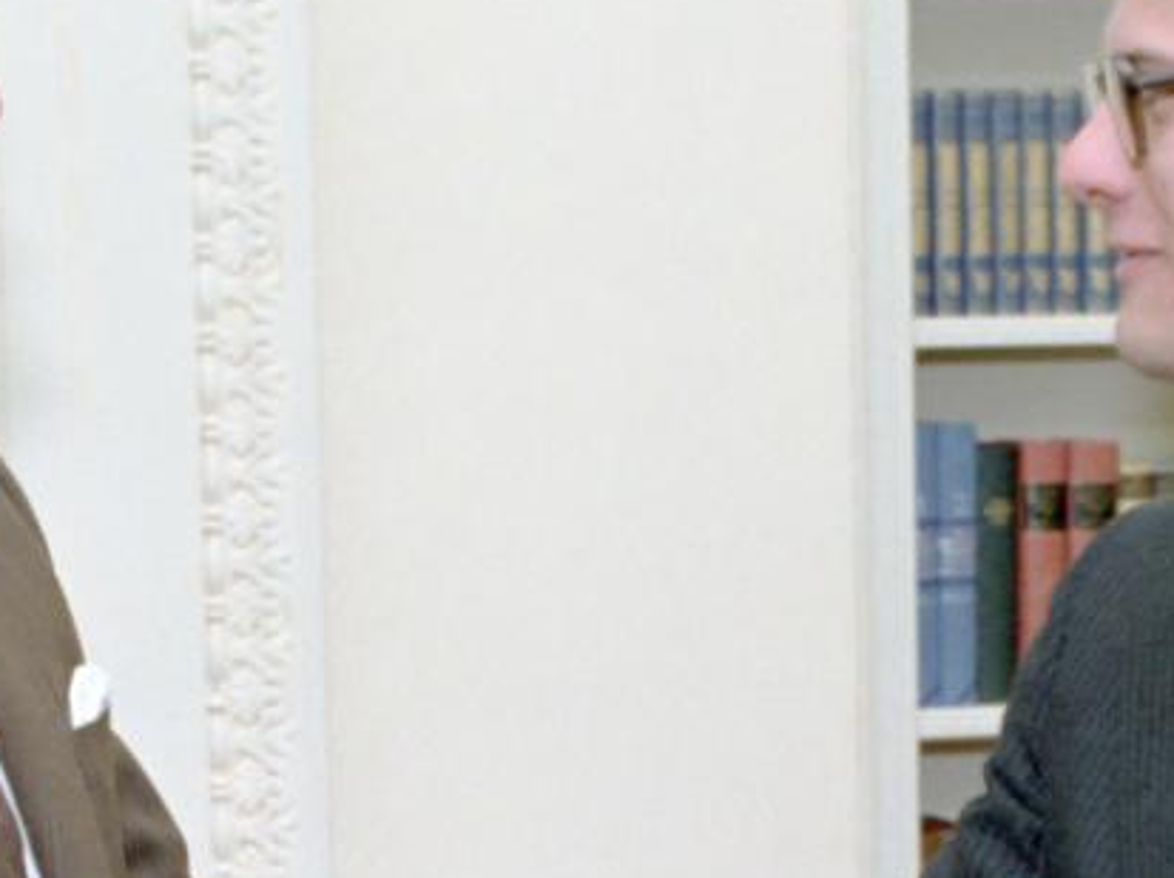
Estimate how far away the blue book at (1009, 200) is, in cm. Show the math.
Opposite edges: (1011, 92), (1014, 310)
Real size: about 24.3 cm
Apparent size = sqrt((1014 - 1011)^2 + (310 - 92)^2) = 218 px
Focal length: about 3450 px
Depth = focal length * real size / apparent size = 3450 * 24.3 / 218 = 384.6 cm
